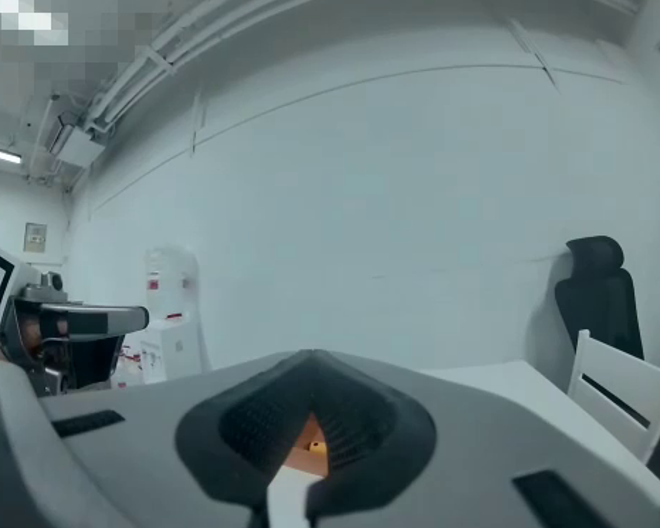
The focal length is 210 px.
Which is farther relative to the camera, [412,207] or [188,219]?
[188,219]

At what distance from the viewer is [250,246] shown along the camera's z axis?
113.3 centimetres

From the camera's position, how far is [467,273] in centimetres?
82.8

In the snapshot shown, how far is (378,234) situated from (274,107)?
1038 millimetres

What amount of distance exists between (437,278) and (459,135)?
0.680 meters

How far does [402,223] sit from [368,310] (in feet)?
1.349

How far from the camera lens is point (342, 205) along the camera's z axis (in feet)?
3.232

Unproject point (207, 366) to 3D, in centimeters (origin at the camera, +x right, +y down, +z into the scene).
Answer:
(-79.0, 69.3, 123.3)

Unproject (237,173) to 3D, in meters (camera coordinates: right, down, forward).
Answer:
(-0.568, -0.550, 1.176)

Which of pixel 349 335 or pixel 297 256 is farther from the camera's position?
pixel 297 256

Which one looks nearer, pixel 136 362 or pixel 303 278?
pixel 303 278

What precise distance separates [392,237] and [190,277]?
4.079 ft

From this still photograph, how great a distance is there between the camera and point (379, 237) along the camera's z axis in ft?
3.070

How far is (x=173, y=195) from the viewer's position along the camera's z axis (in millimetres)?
1367

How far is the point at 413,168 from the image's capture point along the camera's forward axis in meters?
0.889

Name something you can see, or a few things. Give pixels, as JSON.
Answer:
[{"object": "container", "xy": [301, 440]}, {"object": "office chair", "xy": [598, 298]}]

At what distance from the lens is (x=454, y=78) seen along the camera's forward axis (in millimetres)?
811

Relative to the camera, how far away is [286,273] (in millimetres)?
1067
